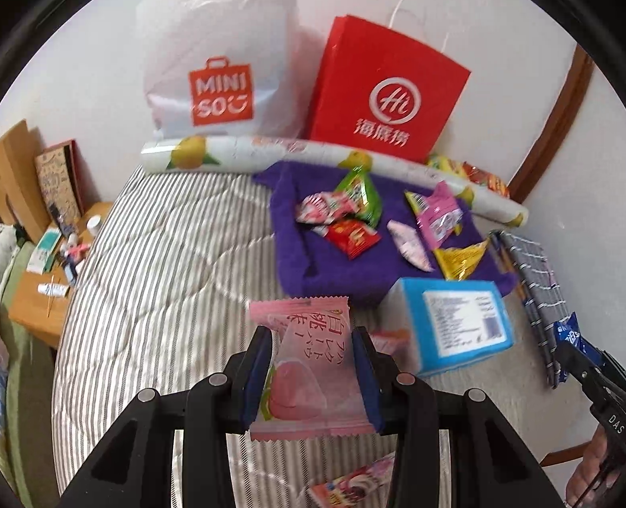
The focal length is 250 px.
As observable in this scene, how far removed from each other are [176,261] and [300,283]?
142 millimetres

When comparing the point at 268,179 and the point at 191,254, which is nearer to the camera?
the point at 191,254

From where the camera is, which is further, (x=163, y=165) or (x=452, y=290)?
(x=163, y=165)

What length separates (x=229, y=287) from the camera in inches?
9.21

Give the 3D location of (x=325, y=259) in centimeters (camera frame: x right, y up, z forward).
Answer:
(1.4, -0.6, 27.5)

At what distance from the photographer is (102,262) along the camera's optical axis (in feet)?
0.683

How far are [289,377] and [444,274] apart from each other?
0.951 ft

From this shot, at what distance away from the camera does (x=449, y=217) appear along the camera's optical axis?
327mm

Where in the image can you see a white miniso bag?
(219, 81)

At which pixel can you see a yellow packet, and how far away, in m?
(461,261), 0.291 m

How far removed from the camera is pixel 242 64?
23.2 centimetres

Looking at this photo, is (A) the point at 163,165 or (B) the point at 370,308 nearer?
(B) the point at 370,308

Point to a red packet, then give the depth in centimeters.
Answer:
[353, 237], 27.9 centimeters

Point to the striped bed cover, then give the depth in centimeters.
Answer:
[163, 273], 22.4 centimeters

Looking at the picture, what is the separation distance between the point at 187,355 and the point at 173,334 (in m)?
0.025

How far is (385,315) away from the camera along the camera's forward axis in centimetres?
23.2

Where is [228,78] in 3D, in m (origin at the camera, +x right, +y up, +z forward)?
(-0.109, 0.233, 0.248)

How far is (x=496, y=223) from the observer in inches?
19.36

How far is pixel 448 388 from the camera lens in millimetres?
209

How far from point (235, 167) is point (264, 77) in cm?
13.7

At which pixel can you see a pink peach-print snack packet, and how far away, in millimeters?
[305,365], 91 millimeters

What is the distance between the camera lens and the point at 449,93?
29.7 cm

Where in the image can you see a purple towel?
[339,269]
